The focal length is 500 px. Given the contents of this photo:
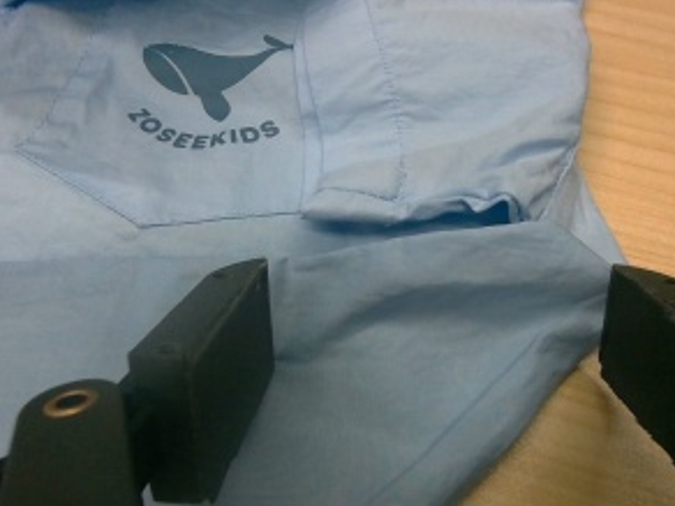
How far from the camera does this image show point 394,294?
0.299 feet

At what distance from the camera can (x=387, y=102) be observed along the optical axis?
11.9 cm

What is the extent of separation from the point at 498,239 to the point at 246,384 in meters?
0.051

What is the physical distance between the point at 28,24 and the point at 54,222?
78 mm

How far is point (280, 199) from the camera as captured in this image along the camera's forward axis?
4.25 inches

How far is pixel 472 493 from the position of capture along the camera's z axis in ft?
0.258

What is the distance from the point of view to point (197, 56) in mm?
142

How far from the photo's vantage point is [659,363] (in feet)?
0.225

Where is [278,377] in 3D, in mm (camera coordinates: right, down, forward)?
(-10, 22, 90)

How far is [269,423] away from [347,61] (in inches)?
3.59

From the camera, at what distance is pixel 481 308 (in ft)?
0.298

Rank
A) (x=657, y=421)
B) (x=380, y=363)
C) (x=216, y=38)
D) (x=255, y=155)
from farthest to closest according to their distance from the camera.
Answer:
1. (x=216, y=38)
2. (x=255, y=155)
3. (x=380, y=363)
4. (x=657, y=421)

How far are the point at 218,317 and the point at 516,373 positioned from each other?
51 mm

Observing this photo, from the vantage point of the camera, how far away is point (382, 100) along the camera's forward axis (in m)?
0.120

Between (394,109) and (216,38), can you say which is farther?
(216,38)

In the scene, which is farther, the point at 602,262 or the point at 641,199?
the point at 641,199

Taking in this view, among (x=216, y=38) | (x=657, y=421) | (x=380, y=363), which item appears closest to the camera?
(x=657, y=421)

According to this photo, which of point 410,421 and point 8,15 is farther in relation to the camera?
point 8,15

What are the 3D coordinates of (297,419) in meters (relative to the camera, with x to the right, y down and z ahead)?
(-0.007, 0.028, 0.086)

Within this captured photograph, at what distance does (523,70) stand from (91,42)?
0.381 feet

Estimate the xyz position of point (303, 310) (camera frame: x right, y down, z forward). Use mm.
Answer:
(-6, 11, 93)

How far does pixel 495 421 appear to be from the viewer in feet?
0.265

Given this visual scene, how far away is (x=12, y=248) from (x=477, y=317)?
0.091 m
